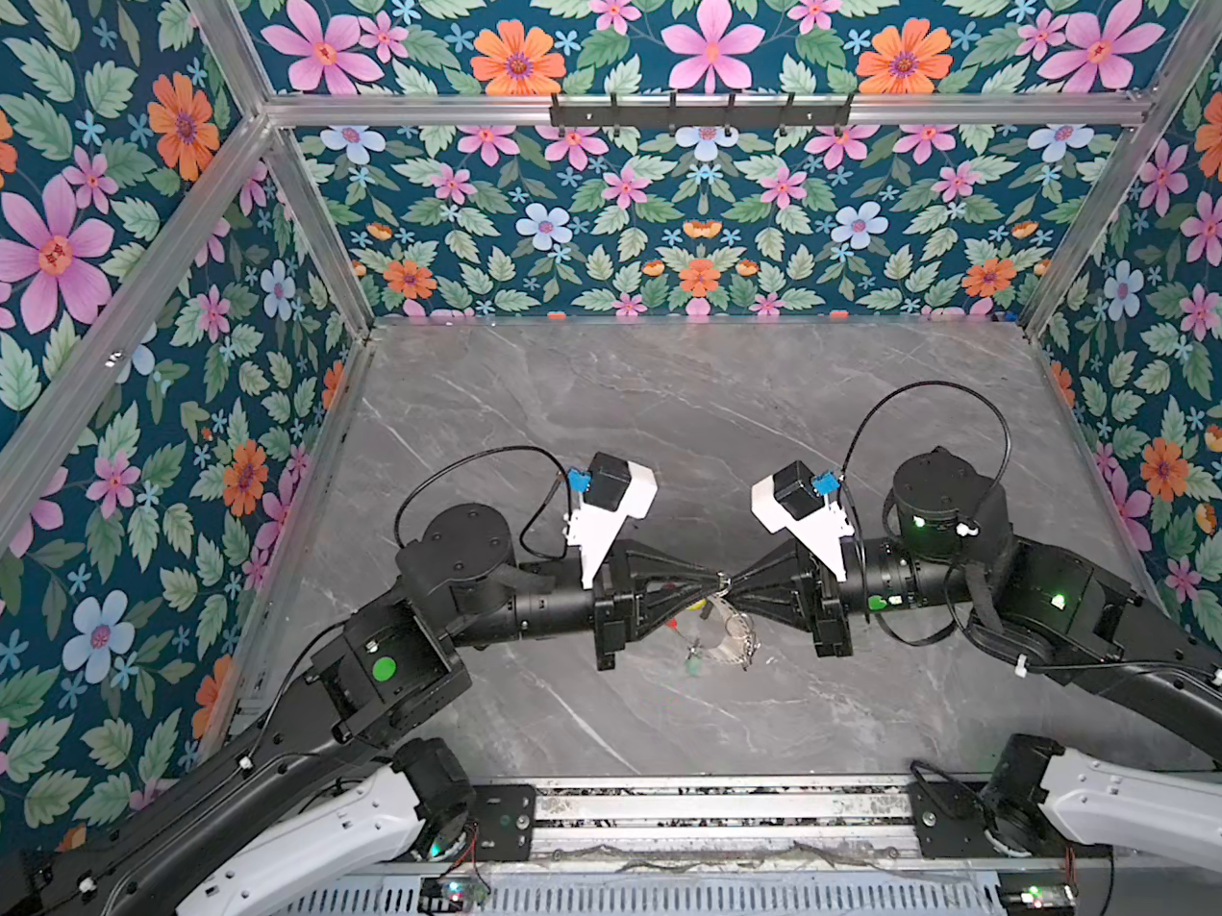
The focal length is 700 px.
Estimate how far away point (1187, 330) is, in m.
0.920
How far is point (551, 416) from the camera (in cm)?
110.3
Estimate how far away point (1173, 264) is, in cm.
94.3
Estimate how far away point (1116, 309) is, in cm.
105.6
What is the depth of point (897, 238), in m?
1.142
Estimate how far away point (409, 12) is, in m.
0.864
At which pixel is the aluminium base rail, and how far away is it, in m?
(808, 853), 0.743 m
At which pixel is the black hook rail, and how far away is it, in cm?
(670, 112), 93.9 cm
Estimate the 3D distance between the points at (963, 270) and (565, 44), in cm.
73.7
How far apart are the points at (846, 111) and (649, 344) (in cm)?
48.5
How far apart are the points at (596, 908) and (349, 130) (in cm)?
100.2
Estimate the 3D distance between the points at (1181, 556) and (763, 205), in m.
0.752
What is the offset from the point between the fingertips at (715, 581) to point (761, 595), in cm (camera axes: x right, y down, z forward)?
4.1, 2.1, 3.4
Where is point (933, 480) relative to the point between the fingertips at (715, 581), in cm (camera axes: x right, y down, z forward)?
14.8, -8.8, -5.9
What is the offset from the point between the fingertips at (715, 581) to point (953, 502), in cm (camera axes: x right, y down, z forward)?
15.4, -7.6, -8.1
